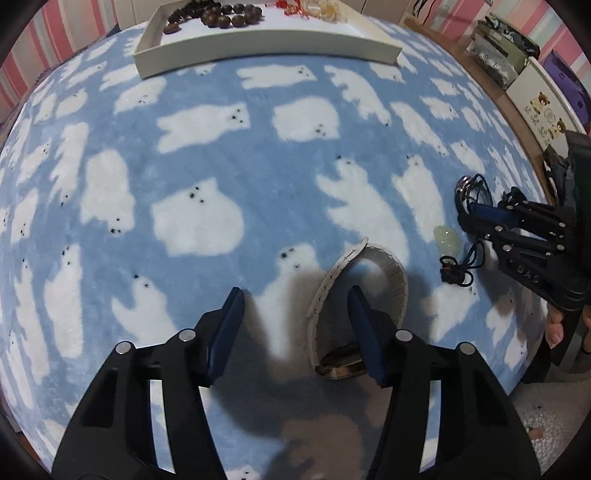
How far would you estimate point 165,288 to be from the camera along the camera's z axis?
0.12 m

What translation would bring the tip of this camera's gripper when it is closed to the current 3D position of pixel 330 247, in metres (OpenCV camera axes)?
(0.022, -0.028, 0.010)

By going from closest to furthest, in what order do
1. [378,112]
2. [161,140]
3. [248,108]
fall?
[161,140] → [248,108] → [378,112]

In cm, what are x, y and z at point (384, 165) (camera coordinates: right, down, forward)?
(7.2, -5.7, 16.9)

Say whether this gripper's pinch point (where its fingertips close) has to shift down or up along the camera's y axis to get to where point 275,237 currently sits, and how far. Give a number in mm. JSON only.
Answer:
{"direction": "up", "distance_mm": 34}

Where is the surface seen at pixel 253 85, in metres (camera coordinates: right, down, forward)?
(-0.038, -0.137, 0.172)

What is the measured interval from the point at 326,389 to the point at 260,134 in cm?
17.8

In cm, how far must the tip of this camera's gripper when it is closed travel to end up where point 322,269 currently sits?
2.3

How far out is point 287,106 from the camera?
17.0 centimetres

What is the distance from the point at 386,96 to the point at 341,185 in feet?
0.48

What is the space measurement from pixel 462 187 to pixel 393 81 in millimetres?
160

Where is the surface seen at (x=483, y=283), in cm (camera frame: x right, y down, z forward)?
(18.0, 4.5, 15.9)

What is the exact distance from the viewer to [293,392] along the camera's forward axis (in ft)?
0.36

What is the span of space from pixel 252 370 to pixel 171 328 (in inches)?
2.04

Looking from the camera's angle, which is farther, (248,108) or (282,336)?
(248,108)

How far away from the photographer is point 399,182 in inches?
6.59

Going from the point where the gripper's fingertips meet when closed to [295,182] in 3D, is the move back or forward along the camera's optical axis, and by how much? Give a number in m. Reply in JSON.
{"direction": "forward", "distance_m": 0.019}

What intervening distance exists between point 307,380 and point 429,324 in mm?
97

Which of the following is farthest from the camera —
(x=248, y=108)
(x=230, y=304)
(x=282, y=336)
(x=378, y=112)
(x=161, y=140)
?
(x=378, y=112)

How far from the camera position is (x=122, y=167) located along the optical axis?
129mm

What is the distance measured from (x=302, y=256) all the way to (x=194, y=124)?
129 mm

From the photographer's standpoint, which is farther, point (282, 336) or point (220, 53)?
point (220, 53)

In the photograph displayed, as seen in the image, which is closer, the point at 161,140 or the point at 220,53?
the point at 161,140

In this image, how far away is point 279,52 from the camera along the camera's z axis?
0.19 m

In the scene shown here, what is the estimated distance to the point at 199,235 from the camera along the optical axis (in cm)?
12.8

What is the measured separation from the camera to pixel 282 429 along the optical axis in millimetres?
101

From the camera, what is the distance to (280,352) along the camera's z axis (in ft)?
0.39
